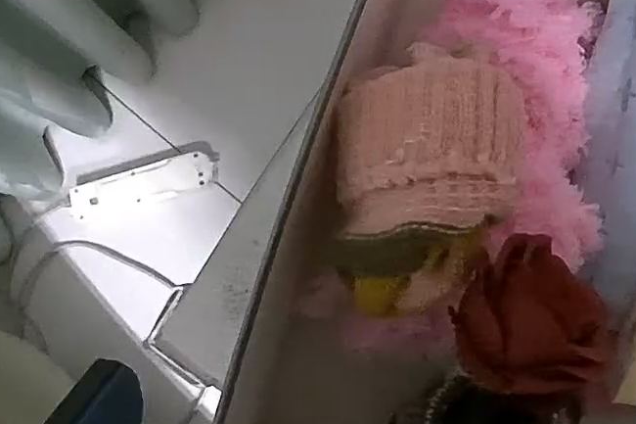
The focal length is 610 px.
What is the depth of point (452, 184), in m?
0.156
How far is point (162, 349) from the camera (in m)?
0.250
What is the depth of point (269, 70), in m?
0.858
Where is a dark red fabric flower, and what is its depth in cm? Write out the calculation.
Pixel: (531, 329)
Endpoints: (533, 236), (533, 394)
Apparent span = 394 - 236 = 158 px
Real span ~ 4.6 cm
Depth = focal length * real span / apparent span = 610 * 4.6 / 158 = 17.8 cm
